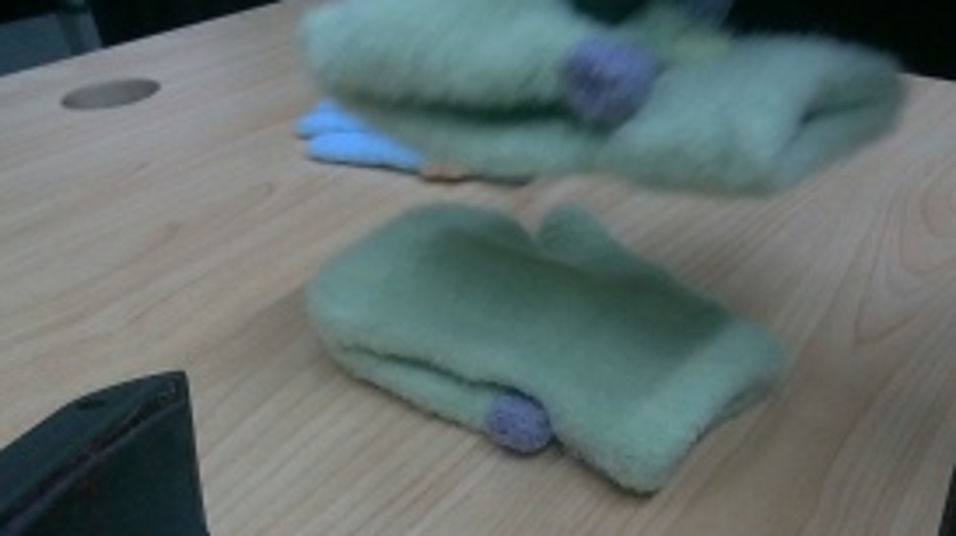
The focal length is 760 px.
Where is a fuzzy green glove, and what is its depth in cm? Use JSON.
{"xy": [534, 334], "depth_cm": 18.3}
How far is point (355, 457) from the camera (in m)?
0.18
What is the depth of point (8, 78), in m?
0.43
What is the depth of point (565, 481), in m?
0.17
